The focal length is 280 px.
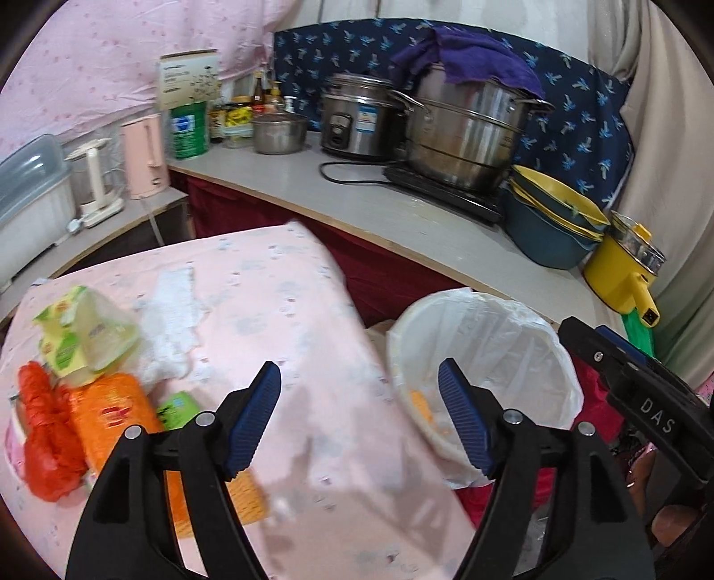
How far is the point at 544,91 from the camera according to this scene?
520mm

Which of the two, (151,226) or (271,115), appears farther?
(271,115)

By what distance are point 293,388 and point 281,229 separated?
11.83 inches

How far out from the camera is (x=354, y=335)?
305 millimetres

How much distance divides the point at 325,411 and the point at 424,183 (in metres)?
0.49

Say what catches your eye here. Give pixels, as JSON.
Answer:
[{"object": "red plastic bag", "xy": [45, 438]}]

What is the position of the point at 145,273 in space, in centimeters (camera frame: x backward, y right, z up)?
(-33.5, -33.3, 2.5)

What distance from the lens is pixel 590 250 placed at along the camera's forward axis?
387 mm

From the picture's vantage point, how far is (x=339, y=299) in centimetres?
34.7

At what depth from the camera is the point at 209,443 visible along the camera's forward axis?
0.06m

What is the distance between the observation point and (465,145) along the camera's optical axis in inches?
18.38

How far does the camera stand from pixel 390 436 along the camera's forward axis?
22.1 cm

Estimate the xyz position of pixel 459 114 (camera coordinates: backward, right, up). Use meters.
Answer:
(-0.429, 0.199, 0.341)

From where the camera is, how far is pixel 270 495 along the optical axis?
167 millimetres

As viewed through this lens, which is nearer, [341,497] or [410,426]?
[341,497]

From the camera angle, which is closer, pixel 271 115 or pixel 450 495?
pixel 450 495

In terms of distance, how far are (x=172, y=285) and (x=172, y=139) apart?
664mm

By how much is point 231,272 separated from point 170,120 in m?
0.70
